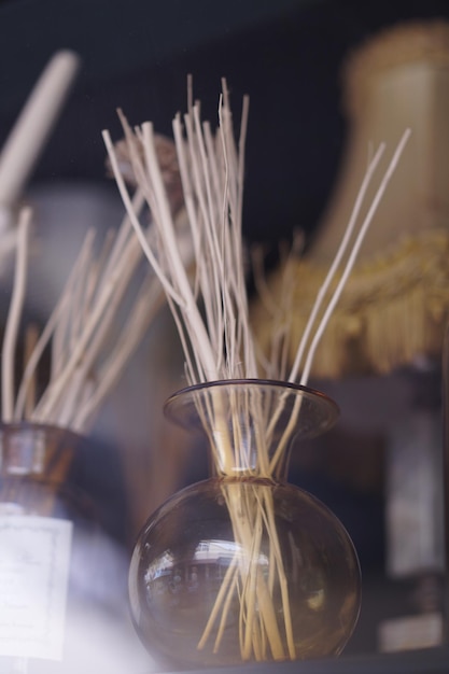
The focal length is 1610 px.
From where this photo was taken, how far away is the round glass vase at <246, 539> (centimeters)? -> It's roughly 69 centimeters from the lens.
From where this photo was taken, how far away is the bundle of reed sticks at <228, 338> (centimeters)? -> It's roughly 76 centimeters from the lens.
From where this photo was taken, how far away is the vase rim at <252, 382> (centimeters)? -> It's roughly 73 centimeters from the lens.
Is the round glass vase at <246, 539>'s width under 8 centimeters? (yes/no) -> No.
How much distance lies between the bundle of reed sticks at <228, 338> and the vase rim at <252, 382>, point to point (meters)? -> Close to 0.04 meters.
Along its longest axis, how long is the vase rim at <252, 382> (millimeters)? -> I'd put the vase rim at <252, 382> at 77 millimeters.
